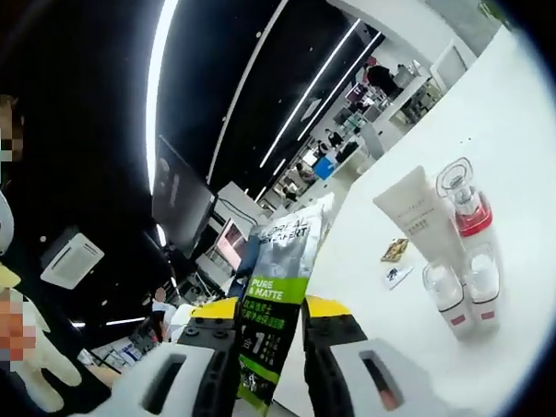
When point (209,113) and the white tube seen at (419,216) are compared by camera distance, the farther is point (209,113).
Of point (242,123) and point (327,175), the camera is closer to point (327,175).
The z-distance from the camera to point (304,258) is 0.12 m.
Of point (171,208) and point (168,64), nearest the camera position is point (171,208).
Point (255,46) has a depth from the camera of 2.12 m.
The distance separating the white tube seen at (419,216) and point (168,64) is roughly 2.49 m.
